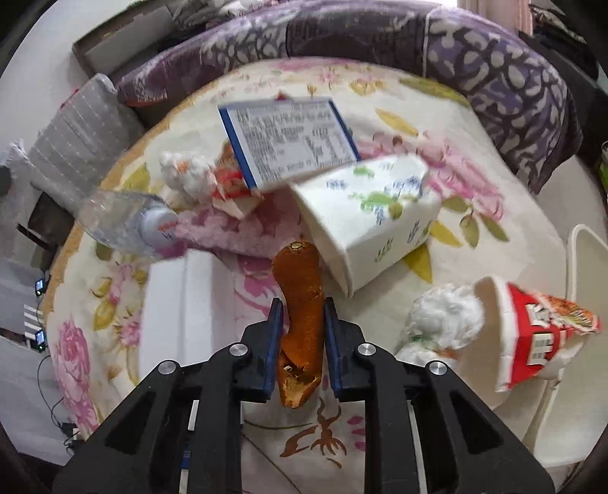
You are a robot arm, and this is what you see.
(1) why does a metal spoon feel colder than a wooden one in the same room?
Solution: metal conducts heat away from your hand faster than wood does, so it feels colder even at the same temperature.
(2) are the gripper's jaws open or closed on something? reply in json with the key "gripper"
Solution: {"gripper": "closed"}
(3) Camera distance of the orange peel at (300, 281)? Roughly is fine.
Solution: The distance from the camera to the orange peel at (300, 281) comes out to 11 cm.
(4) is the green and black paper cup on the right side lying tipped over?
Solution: there's a tipped-over cup on the right, but it's red and white, not green and black.
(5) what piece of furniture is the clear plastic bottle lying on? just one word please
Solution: table
(6) is the blue-edged printed box at (289, 140) more distant from the lens than the spot at pixel (115, 296)
Solution: no
